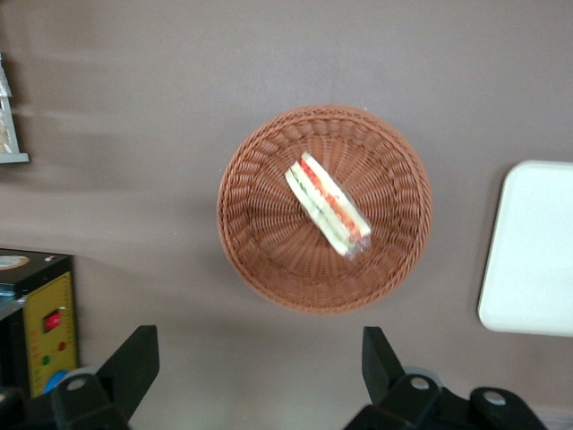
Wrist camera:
<question>Is the sandwich at (328, 206) small enough across to fit a 120 mm opening?
(A) Yes
(B) No</question>
<answer>A</answer>
<question>Does a 150 mm opening suffice to grasp the round brown wicker basket at (259, 261) across its width?
(A) No
(B) Yes</question>
<answer>A</answer>
<question>I'm trying to tell which is farther from the camera, the round brown wicker basket at (259, 261) or the sandwich at (328, 206).
(A) the sandwich
(B) the round brown wicker basket</question>
<answer>B</answer>
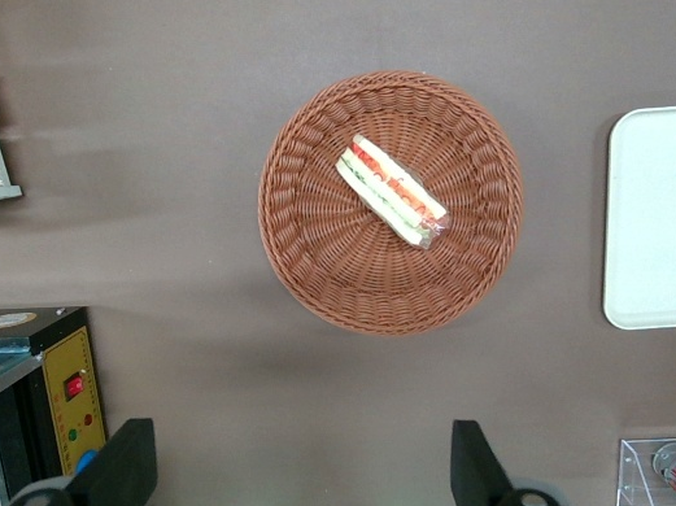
<question>Is the round reddish-brown basket at (304, 143) small enough across to fit a 150 mm opening?
(A) Yes
(B) No</question>
<answer>B</answer>
